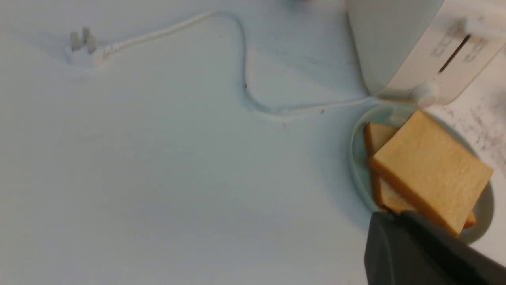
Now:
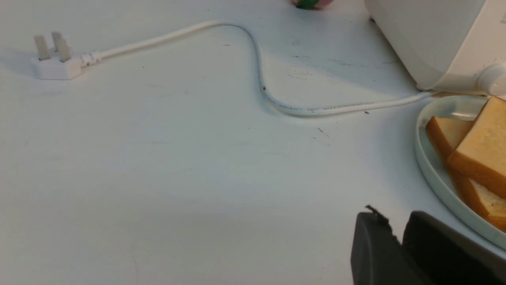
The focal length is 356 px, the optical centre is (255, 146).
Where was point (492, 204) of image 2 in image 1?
[389, 198]
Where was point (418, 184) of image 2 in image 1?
[345, 173]
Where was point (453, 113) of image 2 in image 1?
[388, 117]
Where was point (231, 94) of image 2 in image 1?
[220, 88]
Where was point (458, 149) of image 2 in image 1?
[375, 155]
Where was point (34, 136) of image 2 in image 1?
[73, 118]
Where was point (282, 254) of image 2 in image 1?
[241, 217]
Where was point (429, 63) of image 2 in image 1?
[377, 76]
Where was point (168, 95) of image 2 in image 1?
[171, 86]
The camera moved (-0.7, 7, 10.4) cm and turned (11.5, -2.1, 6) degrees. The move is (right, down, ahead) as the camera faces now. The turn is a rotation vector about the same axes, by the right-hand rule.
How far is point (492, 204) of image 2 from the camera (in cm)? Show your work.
Same point in image 1: (389, 198)
Lens distortion: small
With the camera's turn undone = (389, 198) rotated by (-11.5, 2.1, -6) degrees = (420, 259)
Disparity in x = 420 - 492 = -72 px
Pixels from centre = 420 - 255 = 165 px
Depth = (focal length * move right - pixels from centre * move ahead) / disparity = (356 * (-0.7) - 165 * 10.4) / (-72) = (-249.2 - 1716) / (-72) = -1965.2 / (-72) = 27.3 cm
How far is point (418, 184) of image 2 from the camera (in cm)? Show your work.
Same point in image 1: (345, 173)
Lens distortion: small
With the camera's turn undone = (345, 173) rotated by (-11.5, 2.1, -6) degrees = (369, 237)
Disparity in y = 237 - 184 = 53 px
Pixels from centre = 237 - 146 = 91 px
Depth = (focal length * move down - pixels from centre * move ahead) / disparity = (356 * 7 - 91 * 10.4) / 53 = (2492 - 946.4) / 53 = 1545.6 / 53 = 29.2 cm
